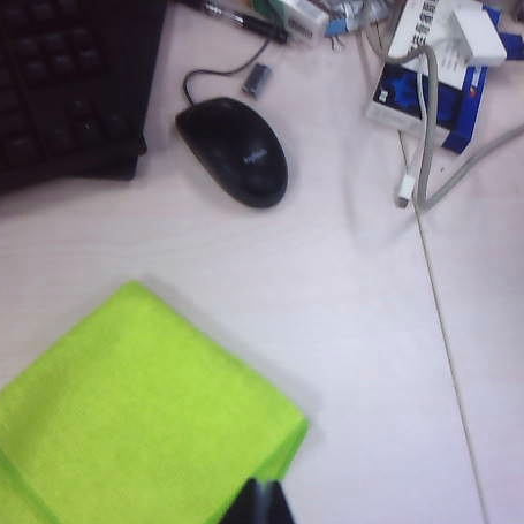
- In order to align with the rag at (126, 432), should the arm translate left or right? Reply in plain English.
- Left, as far as I can tell.
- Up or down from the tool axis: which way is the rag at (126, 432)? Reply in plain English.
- To aim directly at the rag at (126, 432), the end effector must shift, in its own frame, down.
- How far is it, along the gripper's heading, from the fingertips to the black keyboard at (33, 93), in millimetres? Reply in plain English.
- Roughly 324 mm.
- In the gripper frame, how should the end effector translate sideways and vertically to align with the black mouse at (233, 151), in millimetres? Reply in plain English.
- Go 56 mm to the left and 30 mm down.
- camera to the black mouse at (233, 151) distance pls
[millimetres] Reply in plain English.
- 399 mm, roughly.
